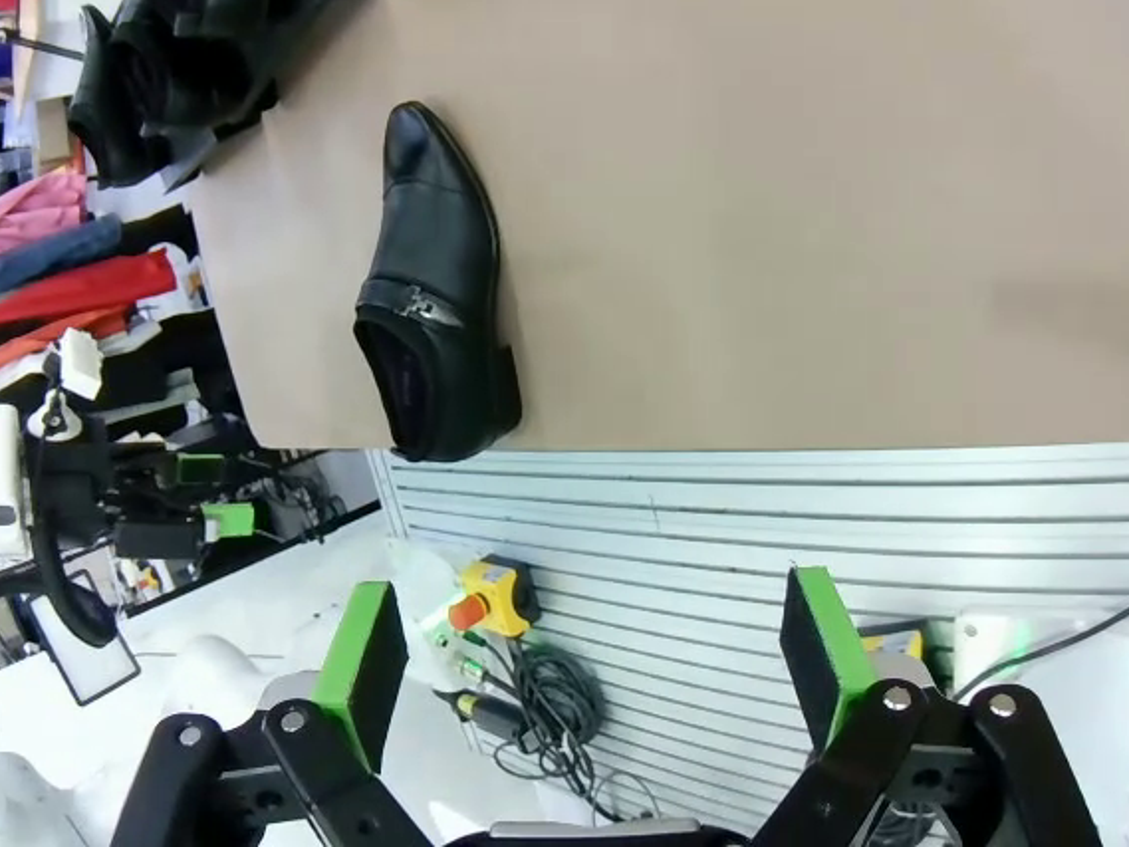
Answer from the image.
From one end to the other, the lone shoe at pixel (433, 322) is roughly 27.0 cm.
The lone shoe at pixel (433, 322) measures 10.3 cm across.
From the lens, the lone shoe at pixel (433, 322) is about 49.4 cm away.
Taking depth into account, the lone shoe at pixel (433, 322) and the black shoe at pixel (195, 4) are 33.7 cm apart.
